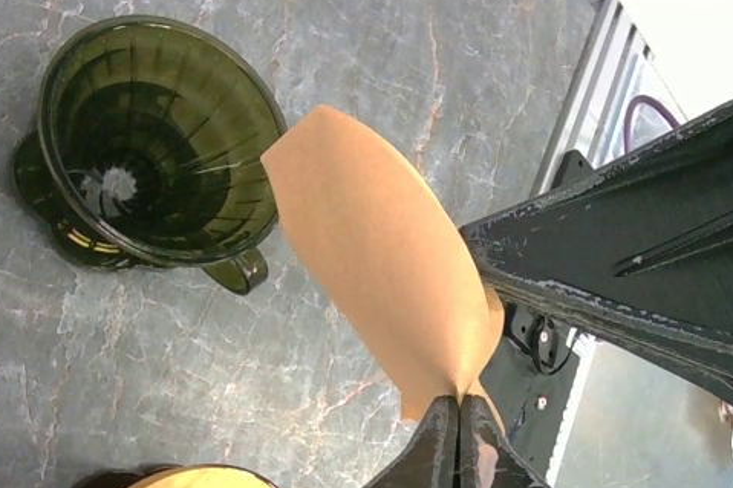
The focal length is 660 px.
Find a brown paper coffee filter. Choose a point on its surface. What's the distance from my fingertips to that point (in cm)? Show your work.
Where the fingertips would meet: at (458, 406), depth ≈ 14.9 cm
Brown paper coffee filter: at (377, 244), depth ≈ 14.9 cm
Forward = object depth - fingertip depth = 14.9 - 14.9 = 0.0 cm
Right of the fingertips ≈ -1.8 cm
Down from the fingertips ≈ -3.6 cm
Distance = √(forward² + right² + down²) = √(0.0² + (-1.8)² + (-3.6)²) = 4.0 cm
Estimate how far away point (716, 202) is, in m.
0.149
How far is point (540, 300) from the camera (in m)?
0.150
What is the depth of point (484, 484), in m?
0.092
